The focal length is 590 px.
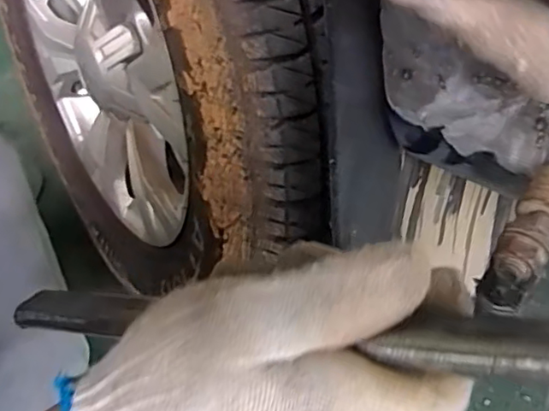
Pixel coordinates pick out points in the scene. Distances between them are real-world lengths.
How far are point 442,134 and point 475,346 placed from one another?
13.1cm

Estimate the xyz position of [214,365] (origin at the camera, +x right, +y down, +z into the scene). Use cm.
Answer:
(-1.8, 4.9, 18.2)

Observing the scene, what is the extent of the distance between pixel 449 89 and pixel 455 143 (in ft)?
0.093

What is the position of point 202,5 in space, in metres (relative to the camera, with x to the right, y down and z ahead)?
(-0.050, -0.140, 0.424)

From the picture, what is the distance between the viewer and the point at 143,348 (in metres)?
0.196

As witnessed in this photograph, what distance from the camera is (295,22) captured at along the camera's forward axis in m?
0.414

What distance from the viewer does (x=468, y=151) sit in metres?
0.279

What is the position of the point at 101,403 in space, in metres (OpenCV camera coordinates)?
(-0.057, 0.066, 0.197)

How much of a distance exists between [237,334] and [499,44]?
0.133 m

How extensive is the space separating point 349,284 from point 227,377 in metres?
0.047

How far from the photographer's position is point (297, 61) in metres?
0.425

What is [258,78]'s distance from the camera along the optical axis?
423 mm

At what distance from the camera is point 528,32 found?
0.201m

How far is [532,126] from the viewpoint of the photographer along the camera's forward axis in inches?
9.61

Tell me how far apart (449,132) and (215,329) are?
15.8cm

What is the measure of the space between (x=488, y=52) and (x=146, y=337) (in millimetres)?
154

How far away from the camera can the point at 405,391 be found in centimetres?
18.4

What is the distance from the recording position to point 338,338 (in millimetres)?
189
